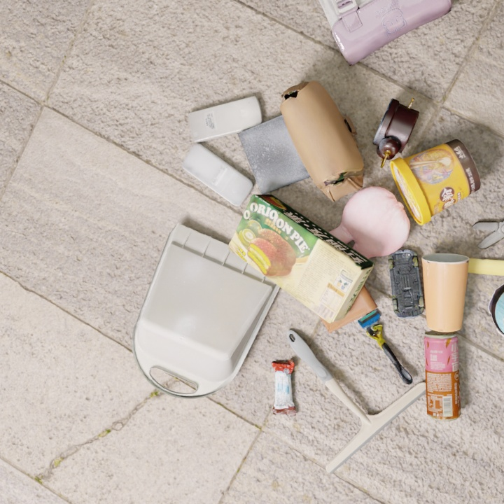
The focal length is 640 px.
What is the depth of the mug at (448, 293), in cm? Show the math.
Endpoints: (445, 253), (445, 333)
Real size ≈ 13.5 cm
Size in pixels = 333 − 253 = 80 px
Distance from the camera = focal length × real size ÷ size in pixels = 640 × 13.5 ÷ 80 = 108.0 cm
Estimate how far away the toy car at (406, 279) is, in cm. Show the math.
Endpoints: (403, 249), (410, 317)
Real size ≈ 11.8 cm
Size in pixels = √((410 − 403)² + (317 − 249)²) = 68 px
Distance from the camera = focal length × real size ÷ size in pixels = 640 × 11.8 ÷ 68 = 111.1 cm
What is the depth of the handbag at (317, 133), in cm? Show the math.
Endpoints: (299, 83), (353, 193)
Real size ≈ 20.4 cm
Size in pixels = √((353 − 299)² + (193 − 83)²) = 123 px
Distance from the camera = focal length × real size ÷ size in pixels = 640 × 20.4 ÷ 123 = 106.1 cm
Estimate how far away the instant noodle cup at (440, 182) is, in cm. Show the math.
Endpoints: (400, 195), (473, 161)
Real size ≈ 13.3 cm
Size in pixels = √((473 − 400)² + (195 − 161)²) = 81 px
Distance from the camera = focal length × real size ÷ size in pixels = 640 × 13.3 ÷ 81 = 105.1 cm
